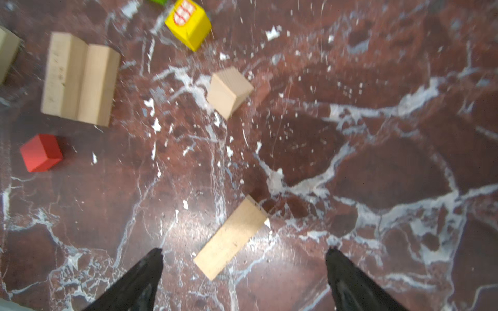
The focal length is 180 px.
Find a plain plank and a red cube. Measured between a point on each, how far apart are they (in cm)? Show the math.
Plain plank: at (248, 217), depth ≈ 15.4 cm
Red cube: at (40, 151), depth ≈ 19.2 cm
Gap in the image plane ≈ 23.3 cm
Depth gap = 19.2 - 15.4 = 3.8 cm
Total distance = √(gap in the image plane² + depth gap²) = √(23.3² + 3.8²) = 23.6 cm
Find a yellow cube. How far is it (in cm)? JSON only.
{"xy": [187, 21], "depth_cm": 15.8}
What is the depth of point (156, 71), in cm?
18.5
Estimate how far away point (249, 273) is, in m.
0.17
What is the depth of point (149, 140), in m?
0.19
